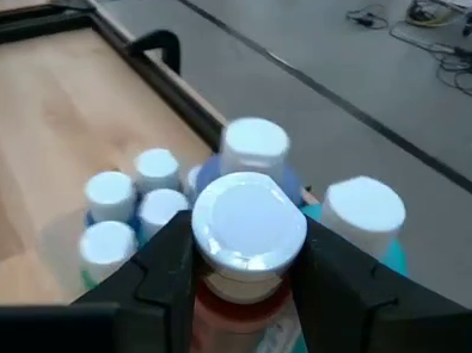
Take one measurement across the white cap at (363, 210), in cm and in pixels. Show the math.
Physical size: about 2.6 cm
Edges: (328, 190), (398, 231)
Size in pixels = sqrt((398 - 328)^2 + (231 - 190)^2) = 81 px
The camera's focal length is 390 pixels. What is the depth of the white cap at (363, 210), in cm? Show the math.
Depth = focal length * physical size / size in pixels = 390 * 2.6 / 81 = 12.5 cm
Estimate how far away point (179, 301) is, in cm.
7.1
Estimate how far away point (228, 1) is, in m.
3.12
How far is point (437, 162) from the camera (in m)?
1.79
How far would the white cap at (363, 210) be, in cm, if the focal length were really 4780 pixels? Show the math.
Depth = focal length * physical size / size in pixels = 4780 * 2.6 / 81 = 153.4 cm
